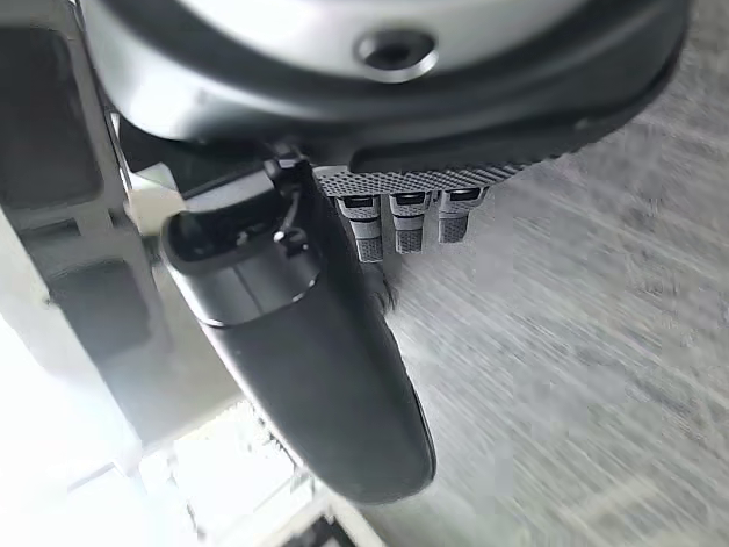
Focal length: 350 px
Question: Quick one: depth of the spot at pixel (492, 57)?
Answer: 0.044m or so.

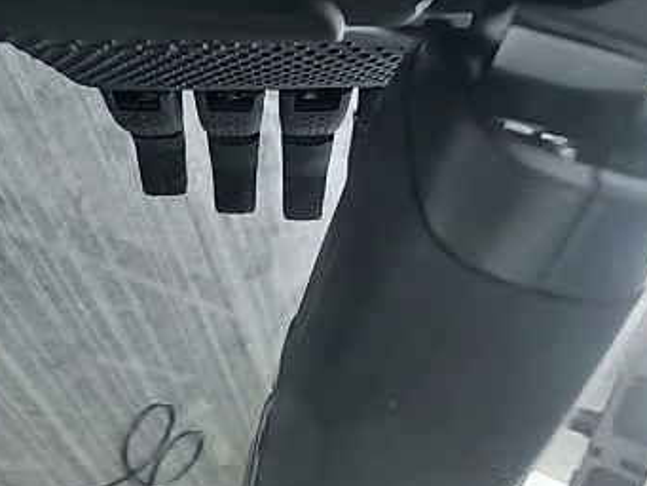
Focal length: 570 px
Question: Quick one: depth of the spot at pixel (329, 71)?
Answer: 0.086m or so.

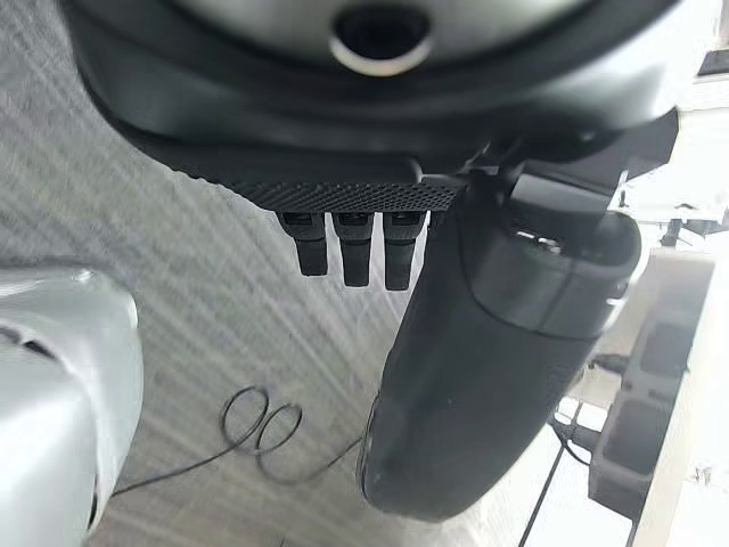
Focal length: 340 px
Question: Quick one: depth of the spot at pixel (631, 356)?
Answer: 1.015m or so.

